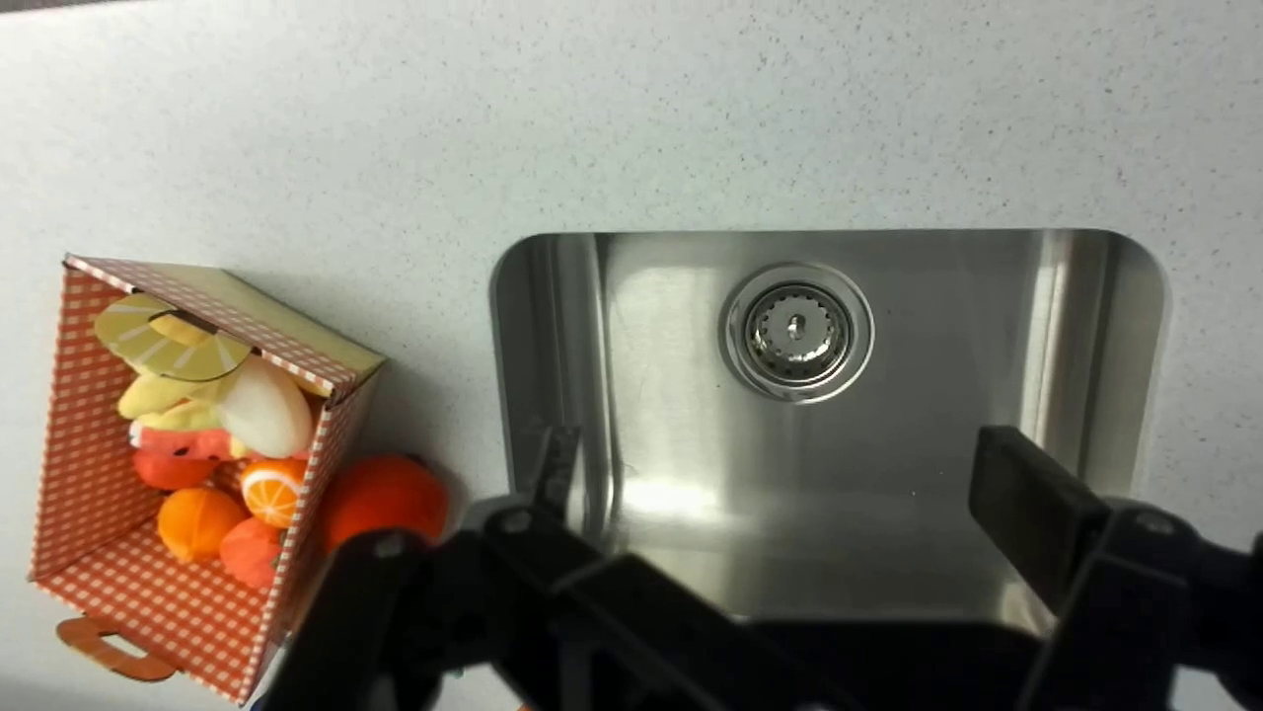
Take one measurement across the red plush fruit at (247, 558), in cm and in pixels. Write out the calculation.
True size: about 4.5 cm
Opposite edges: (241, 581), (258, 519)
Size in the image = sqrt((258 - 241)^2 + (581 - 519)^2) = 64 px
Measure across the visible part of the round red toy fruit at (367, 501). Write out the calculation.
True size: about 7.7 cm
Opposite edges: (322, 507), (446, 493)
Size in the image = sqrt((446 - 322)^2 + (507 - 493)^2) = 125 px
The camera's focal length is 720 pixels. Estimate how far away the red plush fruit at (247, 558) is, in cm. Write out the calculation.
Distance = focal length * true size / size in the image = 720 * 4.5 / 64 = 50.6 cm
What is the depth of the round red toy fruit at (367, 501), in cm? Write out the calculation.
Distance = focal length * true size / size in the image = 720 * 7.7 / 125 = 44.4 cm
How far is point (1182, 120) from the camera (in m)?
0.352
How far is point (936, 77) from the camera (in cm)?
37.0
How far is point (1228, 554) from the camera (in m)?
0.114
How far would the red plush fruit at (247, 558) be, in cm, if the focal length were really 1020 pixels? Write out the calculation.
Distance = focal length * true size / size in the image = 1020 * 4.5 / 64 = 71.7 cm
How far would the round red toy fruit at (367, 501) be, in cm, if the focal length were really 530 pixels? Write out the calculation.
Distance = focal length * true size / size in the image = 530 * 7.7 / 125 = 32.6 cm
